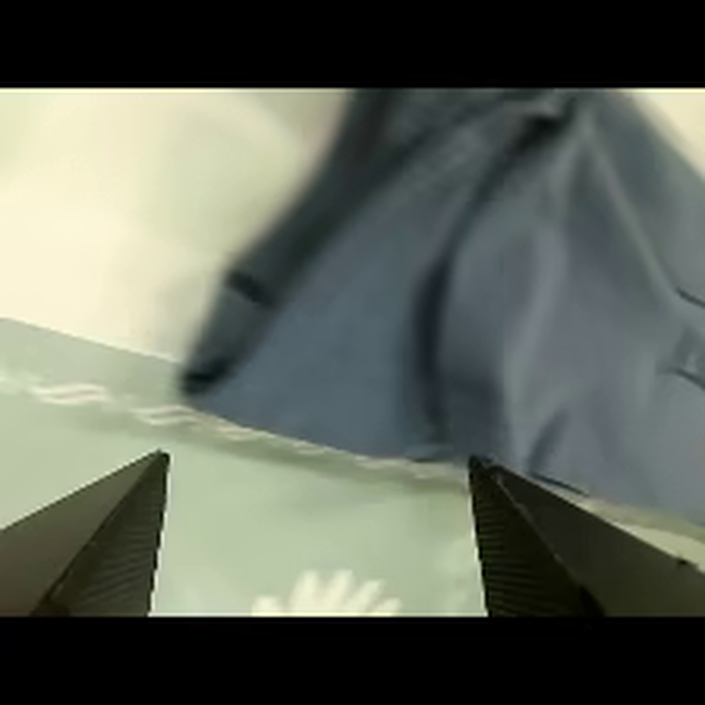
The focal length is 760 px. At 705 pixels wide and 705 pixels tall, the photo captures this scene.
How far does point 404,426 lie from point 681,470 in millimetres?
241

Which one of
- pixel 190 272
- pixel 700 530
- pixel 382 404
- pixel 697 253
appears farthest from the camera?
pixel 700 530

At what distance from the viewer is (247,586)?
317mm

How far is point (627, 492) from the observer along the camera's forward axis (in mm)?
457

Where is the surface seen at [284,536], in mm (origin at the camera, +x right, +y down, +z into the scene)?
(-18, 73, 321)

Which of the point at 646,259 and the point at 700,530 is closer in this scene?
the point at 646,259

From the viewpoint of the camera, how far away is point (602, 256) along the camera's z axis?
0.379 meters

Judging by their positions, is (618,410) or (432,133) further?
(618,410)

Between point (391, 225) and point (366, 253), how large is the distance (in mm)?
16

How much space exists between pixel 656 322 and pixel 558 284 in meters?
0.088

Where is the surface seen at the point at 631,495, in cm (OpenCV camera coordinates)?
(18.4, 8.0, 46.0)

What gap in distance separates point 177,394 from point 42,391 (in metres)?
0.047

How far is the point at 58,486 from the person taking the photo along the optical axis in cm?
26.2

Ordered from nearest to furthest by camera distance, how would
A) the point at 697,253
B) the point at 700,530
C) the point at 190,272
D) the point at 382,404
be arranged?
the point at 190,272 < the point at 382,404 < the point at 697,253 < the point at 700,530

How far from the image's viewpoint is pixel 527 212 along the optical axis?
1.113 ft

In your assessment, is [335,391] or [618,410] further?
[618,410]

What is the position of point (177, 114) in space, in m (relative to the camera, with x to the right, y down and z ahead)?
(-0.050, -0.084, 0.252)

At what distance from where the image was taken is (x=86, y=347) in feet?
0.833

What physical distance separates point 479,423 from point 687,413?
0.180 m

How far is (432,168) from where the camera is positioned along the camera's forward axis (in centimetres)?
30.5

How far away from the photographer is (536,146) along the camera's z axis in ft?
1.095

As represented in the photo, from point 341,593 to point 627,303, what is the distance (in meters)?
0.212

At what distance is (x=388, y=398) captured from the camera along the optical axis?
0.330 meters
